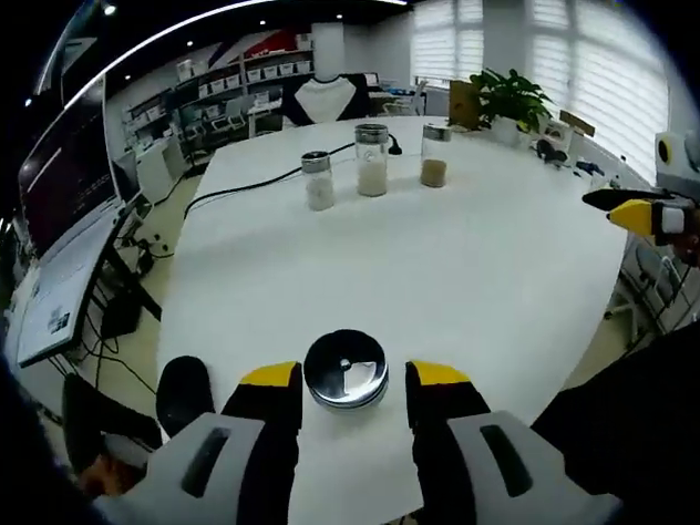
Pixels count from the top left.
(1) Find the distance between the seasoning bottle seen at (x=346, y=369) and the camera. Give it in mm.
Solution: 104 millimetres
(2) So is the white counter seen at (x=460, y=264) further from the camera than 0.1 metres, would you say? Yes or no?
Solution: yes
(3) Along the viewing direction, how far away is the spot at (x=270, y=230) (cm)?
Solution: 34.6 centimetres
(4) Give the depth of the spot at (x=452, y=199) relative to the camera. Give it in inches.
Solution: 15.5 inches
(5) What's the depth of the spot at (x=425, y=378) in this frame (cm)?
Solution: 7.9 centimetres
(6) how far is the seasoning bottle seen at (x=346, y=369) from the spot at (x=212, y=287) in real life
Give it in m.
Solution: 0.242 metres
